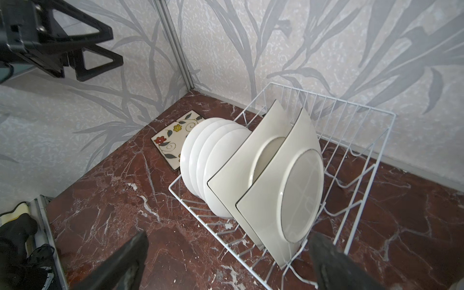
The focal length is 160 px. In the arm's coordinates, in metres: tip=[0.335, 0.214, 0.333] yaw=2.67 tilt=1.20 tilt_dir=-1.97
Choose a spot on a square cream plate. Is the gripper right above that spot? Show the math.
Square cream plate: at (278, 206)
Spot straight below the gripper: (253, 282)
Offset right in the picture: about 0.054 m
Offset up in the picture: about 0.072 m
Picture right, in the arm's axes = (cos(yaw), sin(yaw)) = (cos(2.67), sin(2.67)) = (-0.891, 0.454)
Picture up, in the arm's axes = (-sin(yaw), cos(yaw)) = (-0.454, -0.891)
Move = offset right * picture right + offset up * picture up = 0.054 * (-0.891, 0.454) + 0.072 * (-0.454, -0.891) = (-0.081, -0.040) m
Target = tip + move = (0.335, 0.214) + (-0.081, -0.040) = (0.254, 0.174) m
Length of the move = sqrt((-0.081)^2 + (-0.040)^2) = 0.090 m
Lined up (within 0.02 m)? 0.090 >= 0.02, so no
